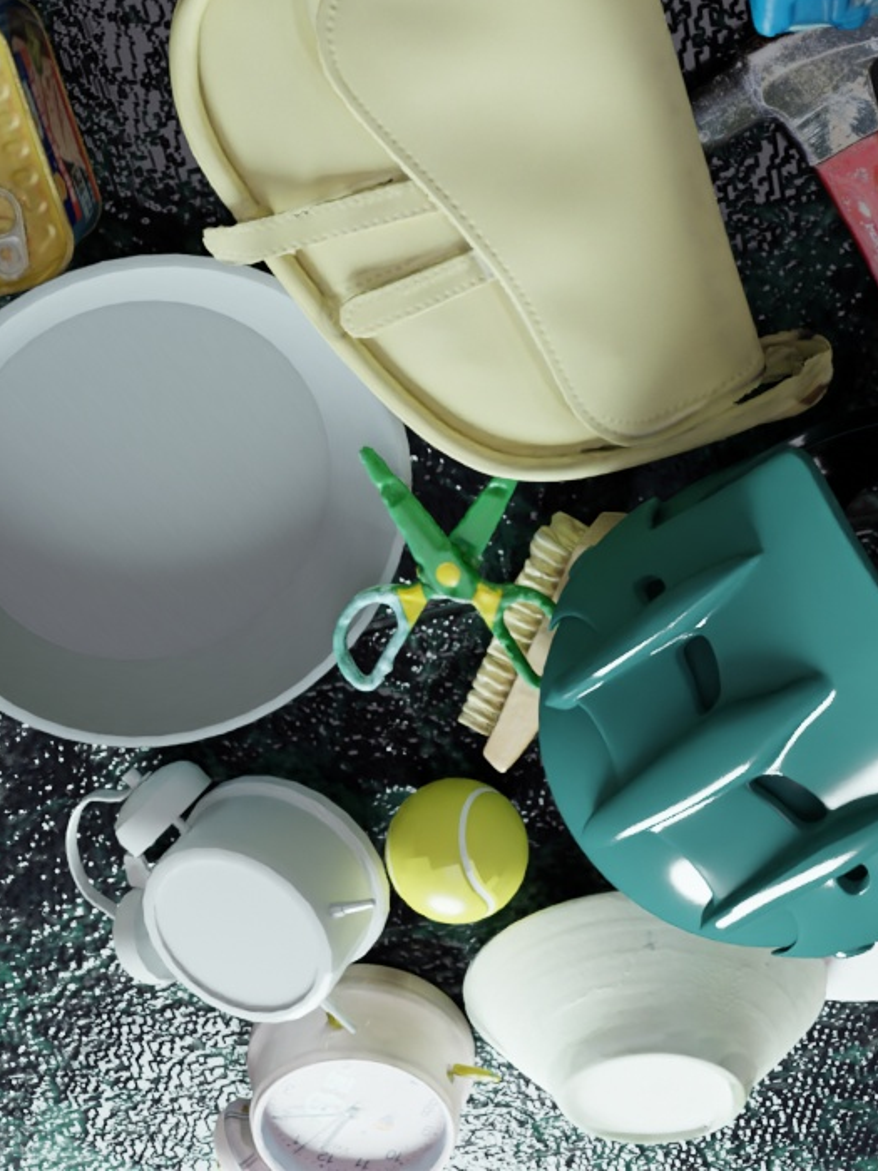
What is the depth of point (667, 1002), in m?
0.698
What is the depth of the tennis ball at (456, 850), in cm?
70.0
